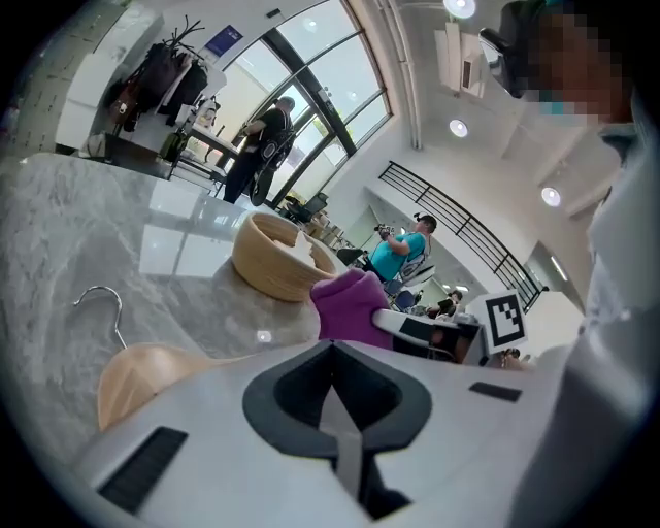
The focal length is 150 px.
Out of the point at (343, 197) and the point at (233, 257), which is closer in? the point at (233, 257)
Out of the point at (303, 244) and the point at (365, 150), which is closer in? the point at (303, 244)
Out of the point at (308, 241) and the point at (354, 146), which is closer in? the point at (308, 241)
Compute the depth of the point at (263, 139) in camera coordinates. approx. 111.9 cm
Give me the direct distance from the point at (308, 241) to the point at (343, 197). approx. 458.0 cm
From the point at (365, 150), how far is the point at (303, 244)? approx. 457.7 cm
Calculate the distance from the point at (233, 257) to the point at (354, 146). approx. 465.5 cm
